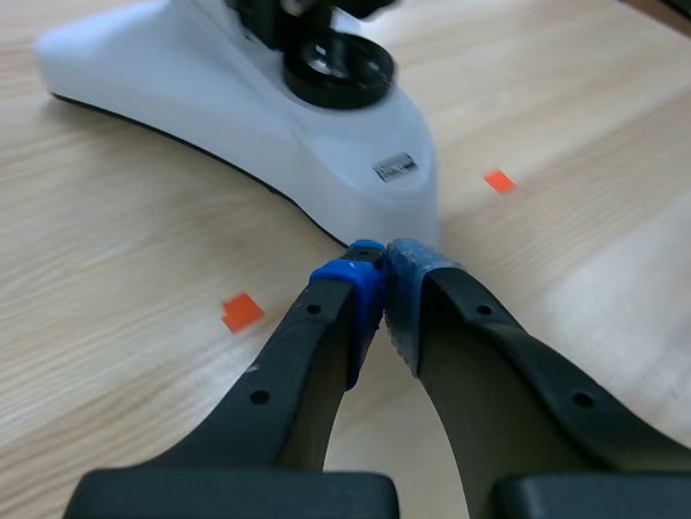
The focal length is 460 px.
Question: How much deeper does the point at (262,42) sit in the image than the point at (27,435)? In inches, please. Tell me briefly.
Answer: 3.0 inches behind.

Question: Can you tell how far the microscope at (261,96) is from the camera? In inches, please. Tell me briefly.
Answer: Approximately 10.1 inches.

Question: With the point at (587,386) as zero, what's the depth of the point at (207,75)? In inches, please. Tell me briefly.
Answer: 8.0 inches farther.

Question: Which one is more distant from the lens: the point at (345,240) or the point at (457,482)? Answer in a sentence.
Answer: The more distant is the point at (345,240).

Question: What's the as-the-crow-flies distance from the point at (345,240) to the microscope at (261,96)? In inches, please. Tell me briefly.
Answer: 3.7 inches or so.

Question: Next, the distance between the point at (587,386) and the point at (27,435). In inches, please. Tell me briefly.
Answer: Best guess: 8.8 inches.

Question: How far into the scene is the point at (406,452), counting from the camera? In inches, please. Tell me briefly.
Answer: Roughly 8.4 inches from the viewpoint.

